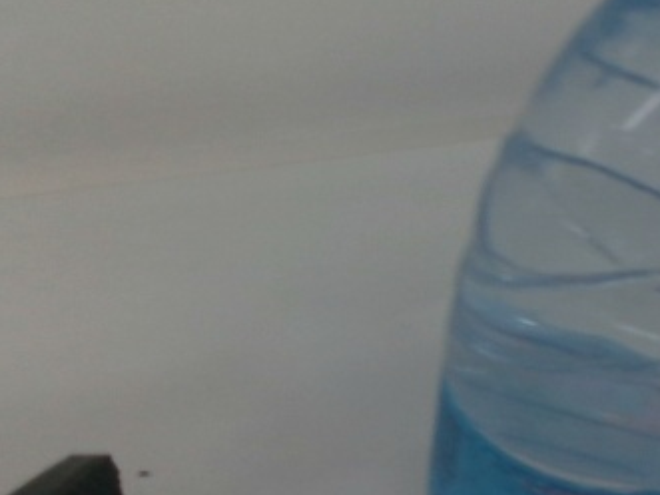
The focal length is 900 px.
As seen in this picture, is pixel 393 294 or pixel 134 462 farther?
pixel 393 294

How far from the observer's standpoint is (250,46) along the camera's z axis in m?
0.40

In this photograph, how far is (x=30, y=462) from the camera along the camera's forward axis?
0.26m

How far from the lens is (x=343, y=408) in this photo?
0.27m

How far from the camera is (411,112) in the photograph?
443 millimetres

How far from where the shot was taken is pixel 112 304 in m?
0.31

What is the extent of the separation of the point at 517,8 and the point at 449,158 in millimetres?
92

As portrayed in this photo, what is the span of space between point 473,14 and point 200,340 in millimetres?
215

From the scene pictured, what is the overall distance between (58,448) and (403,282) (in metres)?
0.13

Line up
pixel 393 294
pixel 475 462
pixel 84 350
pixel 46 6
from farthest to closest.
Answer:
pixel 46 6 > pixel 393 294 > pixel 84 350 > pixel 475 462

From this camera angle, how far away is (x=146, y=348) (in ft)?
0.97

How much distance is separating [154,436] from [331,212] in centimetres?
12.6

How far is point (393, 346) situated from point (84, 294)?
105mm

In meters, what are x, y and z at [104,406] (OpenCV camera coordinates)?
(-0.065, 0.046, 0.273)

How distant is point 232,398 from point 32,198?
0.427 feet

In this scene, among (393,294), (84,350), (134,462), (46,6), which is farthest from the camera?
(46,6)

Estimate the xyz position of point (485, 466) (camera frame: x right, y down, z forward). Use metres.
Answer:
(0.031, 0.044, 0.179)

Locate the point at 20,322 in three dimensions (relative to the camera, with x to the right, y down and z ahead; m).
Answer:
(-0.097, 0.024, 0.303)

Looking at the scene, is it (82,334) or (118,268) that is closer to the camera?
(82,334)

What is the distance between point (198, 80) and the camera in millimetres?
402

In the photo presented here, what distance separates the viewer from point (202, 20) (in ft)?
1.27

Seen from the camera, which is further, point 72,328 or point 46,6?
point 46,6

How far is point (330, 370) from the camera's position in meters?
0.29
